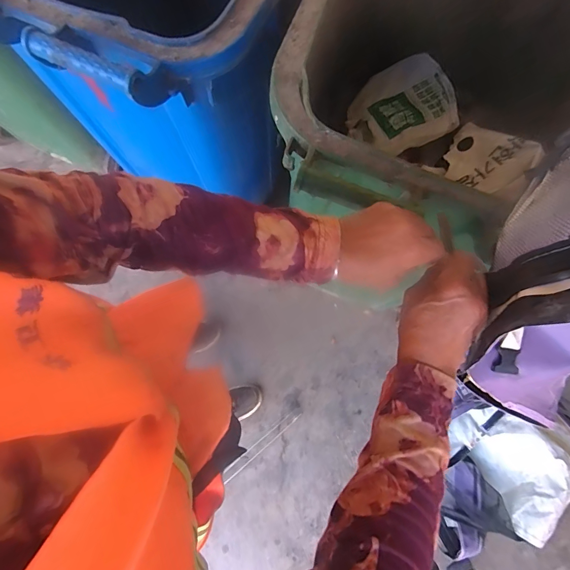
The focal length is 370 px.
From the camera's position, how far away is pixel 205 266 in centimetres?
34.2

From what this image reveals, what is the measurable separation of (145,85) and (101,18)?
0.368 ft

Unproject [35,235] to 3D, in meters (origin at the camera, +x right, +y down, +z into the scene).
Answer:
(-0.163, -0.032, 0.239)

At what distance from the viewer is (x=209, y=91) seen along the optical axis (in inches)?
22.33

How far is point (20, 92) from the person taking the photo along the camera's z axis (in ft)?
3.440

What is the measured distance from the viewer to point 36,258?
0.799 ft

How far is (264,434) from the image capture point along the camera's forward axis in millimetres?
1228

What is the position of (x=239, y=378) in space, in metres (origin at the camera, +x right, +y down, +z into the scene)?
(-0.162, 0.332, 1.309)

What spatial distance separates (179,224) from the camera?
0.308m

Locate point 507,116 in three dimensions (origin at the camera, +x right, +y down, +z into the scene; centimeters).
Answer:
(53.6, -40.6, 88.3)

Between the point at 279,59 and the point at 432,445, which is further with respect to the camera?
the point at 279,59

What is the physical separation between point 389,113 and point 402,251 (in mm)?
679

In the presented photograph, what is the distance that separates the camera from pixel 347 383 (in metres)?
1.336

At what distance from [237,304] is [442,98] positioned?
0.892m

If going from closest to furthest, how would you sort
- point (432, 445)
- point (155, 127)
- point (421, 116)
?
1. point (432, 445)
2. point (155, 127)
3. point (421, 116)

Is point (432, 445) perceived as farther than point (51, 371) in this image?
Yes

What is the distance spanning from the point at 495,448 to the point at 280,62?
1.295 metres

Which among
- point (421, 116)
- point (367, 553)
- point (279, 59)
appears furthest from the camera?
point (421, 116)

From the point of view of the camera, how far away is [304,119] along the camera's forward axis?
45.5cm

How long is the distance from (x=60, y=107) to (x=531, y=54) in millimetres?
1230

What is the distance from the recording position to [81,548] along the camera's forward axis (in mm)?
184

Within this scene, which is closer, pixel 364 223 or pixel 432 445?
pixel 432 445

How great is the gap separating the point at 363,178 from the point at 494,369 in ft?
0.875
